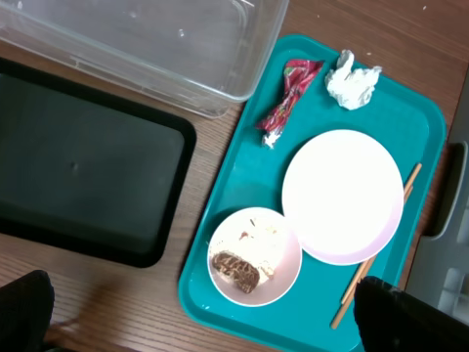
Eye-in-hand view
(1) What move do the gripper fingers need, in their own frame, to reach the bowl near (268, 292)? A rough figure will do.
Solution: It's 0.08 m to the right, 0.24 m down and 0.23 m forward.
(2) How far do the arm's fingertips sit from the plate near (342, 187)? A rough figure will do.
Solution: Approximately 0.41 m.
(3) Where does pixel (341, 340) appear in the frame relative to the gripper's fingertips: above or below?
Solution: In the frame, pixel (341, 340) is below the gripper's fingertips.
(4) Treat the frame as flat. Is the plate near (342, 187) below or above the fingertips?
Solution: The plate near (342, 187) appears above the fingertips in the frame.
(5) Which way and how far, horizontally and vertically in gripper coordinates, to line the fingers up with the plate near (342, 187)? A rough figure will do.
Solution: To line the gripper up with the plate near (342, 187) in its own frame, it should move 0.20 m to the right and 0.14 m down.
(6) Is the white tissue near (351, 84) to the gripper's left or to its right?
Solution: Right, no doubt.
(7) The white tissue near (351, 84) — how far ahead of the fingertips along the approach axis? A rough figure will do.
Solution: Approximately 0.37 m.
